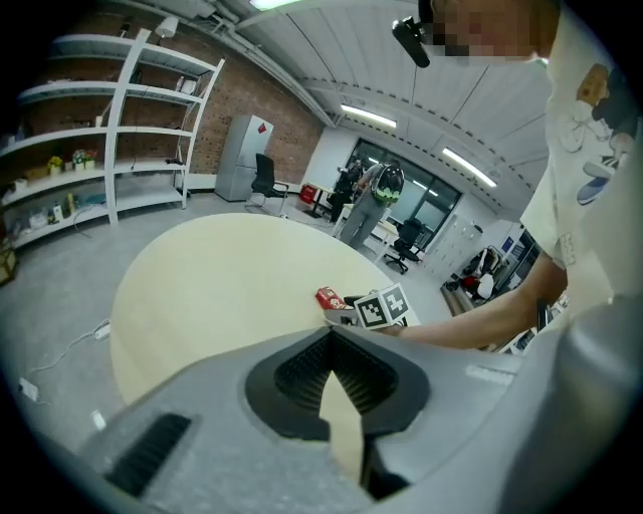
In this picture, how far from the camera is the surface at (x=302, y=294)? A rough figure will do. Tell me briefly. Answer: 0.4 m from the camera.
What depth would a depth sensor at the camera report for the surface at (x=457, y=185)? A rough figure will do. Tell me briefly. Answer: Looks like 3.3 m.
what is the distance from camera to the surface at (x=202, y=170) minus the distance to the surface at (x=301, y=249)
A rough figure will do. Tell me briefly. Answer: Estimated 1.4 m.
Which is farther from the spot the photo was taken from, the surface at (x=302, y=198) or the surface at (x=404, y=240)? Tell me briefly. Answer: The surface at (x=302, y=198).
